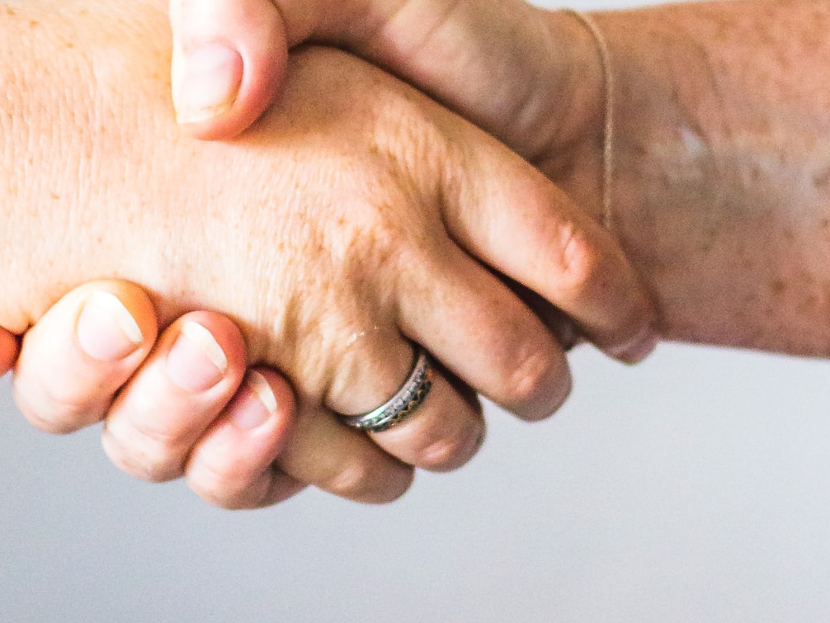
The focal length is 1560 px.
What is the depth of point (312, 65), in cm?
29.5
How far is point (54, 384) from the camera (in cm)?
28.8
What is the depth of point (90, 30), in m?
0.295
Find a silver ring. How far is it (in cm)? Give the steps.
Position in the image: (398, 399)
Endpoints: (360, 431), (431, 369)
Span in pixels = √((431 − 360)² + (431 − 369)²) = 94 px
True span ≈ 1.8 cm
Depth = focal length × true span / span in pixels = 1560 × 1.8 / 94 = 29.9 cm
